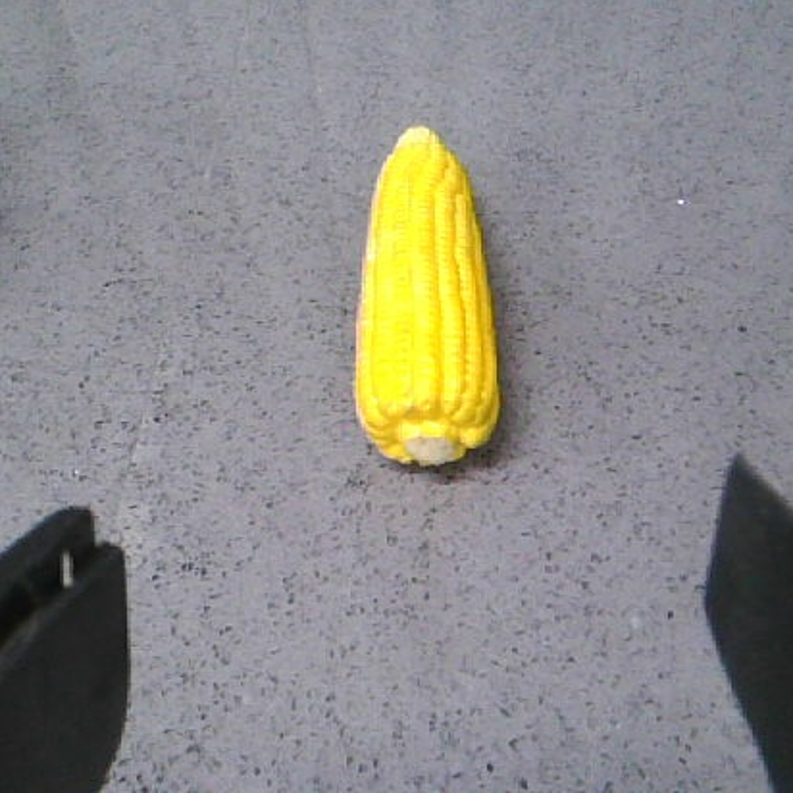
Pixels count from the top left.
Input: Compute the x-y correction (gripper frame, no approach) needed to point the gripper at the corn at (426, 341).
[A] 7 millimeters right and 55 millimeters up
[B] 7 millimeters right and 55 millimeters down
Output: [B]
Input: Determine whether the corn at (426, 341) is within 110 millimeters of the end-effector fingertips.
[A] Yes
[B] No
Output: [B]
